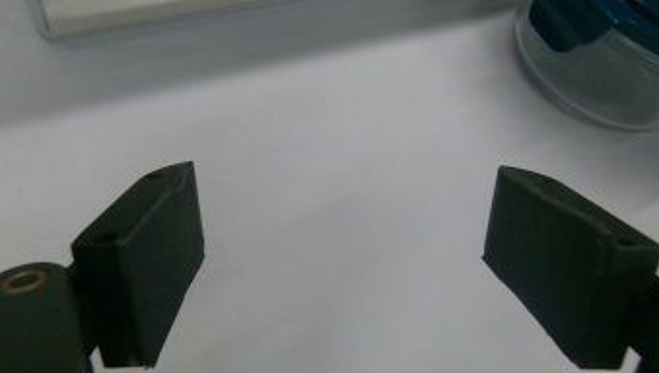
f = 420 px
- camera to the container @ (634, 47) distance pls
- Around 8.3 inches
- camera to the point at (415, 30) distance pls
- Around 11.0 inches
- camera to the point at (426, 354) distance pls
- Around 6.8 inches
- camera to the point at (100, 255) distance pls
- Around 2.7 inches
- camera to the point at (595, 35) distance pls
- Around 8.3 inches
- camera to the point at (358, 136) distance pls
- Around 8.8 inches
